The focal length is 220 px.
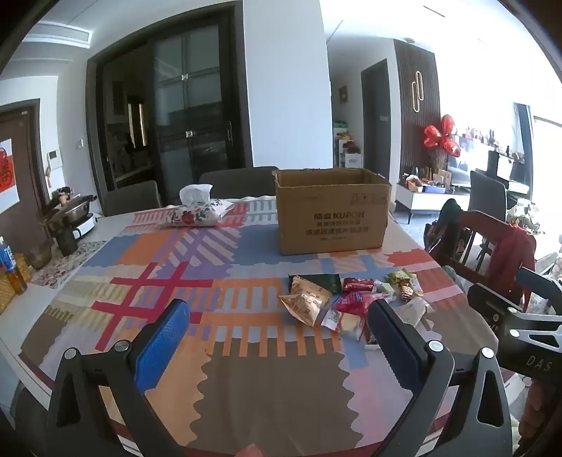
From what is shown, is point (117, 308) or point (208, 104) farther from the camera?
point (208, 104)

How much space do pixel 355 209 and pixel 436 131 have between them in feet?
8.361

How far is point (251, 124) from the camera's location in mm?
1355

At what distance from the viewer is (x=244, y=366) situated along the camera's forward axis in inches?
9.02

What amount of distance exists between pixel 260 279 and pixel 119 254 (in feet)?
1.437

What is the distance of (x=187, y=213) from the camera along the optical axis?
0.595 metres

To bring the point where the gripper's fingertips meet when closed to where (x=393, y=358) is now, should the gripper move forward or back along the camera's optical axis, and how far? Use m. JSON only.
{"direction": "back", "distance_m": 0.061}

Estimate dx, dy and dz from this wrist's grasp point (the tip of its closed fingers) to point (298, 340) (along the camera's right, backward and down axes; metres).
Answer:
(0.027, -0.132, 0.099)

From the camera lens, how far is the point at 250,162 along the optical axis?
4.880ft

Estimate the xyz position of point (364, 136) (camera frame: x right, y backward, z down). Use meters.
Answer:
(1.422, -3.083, -1.699)

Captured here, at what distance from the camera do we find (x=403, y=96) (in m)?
1.789

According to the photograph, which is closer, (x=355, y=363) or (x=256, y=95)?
(x=355, y=363)

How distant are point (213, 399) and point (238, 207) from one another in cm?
61.4

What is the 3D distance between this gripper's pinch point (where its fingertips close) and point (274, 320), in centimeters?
18.6

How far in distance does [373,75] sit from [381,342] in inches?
142.90

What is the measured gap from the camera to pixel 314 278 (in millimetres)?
364

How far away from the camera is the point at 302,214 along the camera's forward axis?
39.9 centimetres

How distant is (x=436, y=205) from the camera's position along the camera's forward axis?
2.029 metres

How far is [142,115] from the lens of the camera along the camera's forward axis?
2.771 metres

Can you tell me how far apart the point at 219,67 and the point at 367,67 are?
2.576 meters

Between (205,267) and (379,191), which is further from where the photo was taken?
(205,267)

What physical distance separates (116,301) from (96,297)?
7.4 cm

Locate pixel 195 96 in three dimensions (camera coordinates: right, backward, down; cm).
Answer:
(-63.8, -130.7, -109.8)

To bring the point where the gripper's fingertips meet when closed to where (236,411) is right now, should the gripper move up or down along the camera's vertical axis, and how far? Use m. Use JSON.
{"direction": "down", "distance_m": 0.151}

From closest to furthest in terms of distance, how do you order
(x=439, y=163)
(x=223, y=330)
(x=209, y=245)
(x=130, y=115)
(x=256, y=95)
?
1. (x=223, y=330)
2. (x=209, y=245)
3. (x=256, y=95)
4. (x=439, y=163)
5. (x=130, y=115)

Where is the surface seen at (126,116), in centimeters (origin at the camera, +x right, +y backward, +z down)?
(-209.6, -206.6, -168.2)

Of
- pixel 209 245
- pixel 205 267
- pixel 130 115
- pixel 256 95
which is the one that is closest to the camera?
pixel 205 267
